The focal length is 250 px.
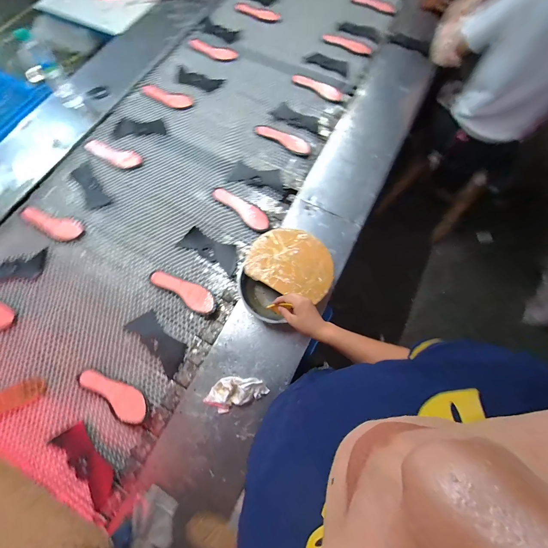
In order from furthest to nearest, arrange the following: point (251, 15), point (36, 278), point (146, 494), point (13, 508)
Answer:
point (251, 15) > point (36, 278) > point (146, 494) > point (13, 508)

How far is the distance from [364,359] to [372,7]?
1.623 m

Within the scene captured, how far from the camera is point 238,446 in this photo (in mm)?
626

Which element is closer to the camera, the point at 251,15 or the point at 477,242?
the point at 251,15

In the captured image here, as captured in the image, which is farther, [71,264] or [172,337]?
[71,264]

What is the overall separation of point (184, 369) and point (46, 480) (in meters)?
0.402

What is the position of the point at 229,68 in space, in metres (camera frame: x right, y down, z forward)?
(-0.202, -0.927, 1.143)

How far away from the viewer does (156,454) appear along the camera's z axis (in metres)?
0.628

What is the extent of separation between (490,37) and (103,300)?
1.604 m

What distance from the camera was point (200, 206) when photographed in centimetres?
87.5

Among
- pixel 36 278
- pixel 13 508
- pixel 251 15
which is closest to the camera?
pixel 13 508

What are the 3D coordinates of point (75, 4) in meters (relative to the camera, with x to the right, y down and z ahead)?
(-0.975, -1.328, 1.247)

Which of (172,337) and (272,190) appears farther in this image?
(272,190)

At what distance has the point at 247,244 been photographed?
2.700 feet

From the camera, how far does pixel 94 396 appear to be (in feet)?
2.237

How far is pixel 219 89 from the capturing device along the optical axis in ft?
3.564

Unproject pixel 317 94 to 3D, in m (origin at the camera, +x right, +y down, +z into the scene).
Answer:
(0.183, -0.759, 1.072)

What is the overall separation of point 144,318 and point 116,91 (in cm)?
94.5

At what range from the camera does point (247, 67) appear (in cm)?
115.6

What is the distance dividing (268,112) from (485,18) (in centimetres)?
85.4

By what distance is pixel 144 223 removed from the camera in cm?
85.9

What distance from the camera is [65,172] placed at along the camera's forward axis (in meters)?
0.892

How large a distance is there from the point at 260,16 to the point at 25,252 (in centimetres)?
143.2
